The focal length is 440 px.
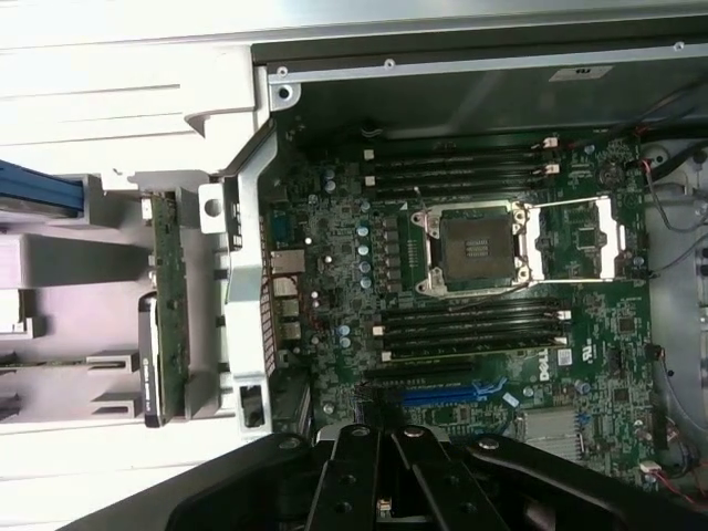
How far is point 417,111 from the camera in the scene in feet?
0.95

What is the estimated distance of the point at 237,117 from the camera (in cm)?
20.2

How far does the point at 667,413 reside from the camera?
0.36m

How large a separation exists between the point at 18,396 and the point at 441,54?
41.5 cm

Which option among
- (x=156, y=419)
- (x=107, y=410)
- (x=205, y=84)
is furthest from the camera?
(x=107, y=410)

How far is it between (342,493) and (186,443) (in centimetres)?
34.3

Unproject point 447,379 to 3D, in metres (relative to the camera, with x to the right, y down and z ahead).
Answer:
(0.077, 0.088, 0.353)

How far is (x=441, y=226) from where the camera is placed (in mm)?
348

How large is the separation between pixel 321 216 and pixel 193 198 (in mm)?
104

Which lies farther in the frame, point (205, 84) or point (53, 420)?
point (53, 420)

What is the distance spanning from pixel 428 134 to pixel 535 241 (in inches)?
4.71

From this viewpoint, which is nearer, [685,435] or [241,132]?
[241,132]

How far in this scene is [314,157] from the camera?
34.8 centimetres

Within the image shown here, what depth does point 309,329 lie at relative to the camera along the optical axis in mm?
348

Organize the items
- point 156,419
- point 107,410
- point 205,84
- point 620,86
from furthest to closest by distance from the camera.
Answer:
1. point 107,410
2. point 156,419
3. point 620,86
4. point 205,84

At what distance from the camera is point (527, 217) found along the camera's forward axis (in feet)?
1.14

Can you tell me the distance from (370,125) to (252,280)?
164 millimetres

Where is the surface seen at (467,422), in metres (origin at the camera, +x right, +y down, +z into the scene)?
(0.094, 0.124, 0.356)

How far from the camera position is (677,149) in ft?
1.22

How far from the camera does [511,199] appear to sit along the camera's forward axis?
1.149ft

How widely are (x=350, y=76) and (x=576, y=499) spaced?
7.28 inches

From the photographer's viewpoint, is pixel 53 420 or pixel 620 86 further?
pixel 53 420

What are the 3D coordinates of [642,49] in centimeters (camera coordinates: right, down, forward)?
(13.8, -10.6, 20.5)
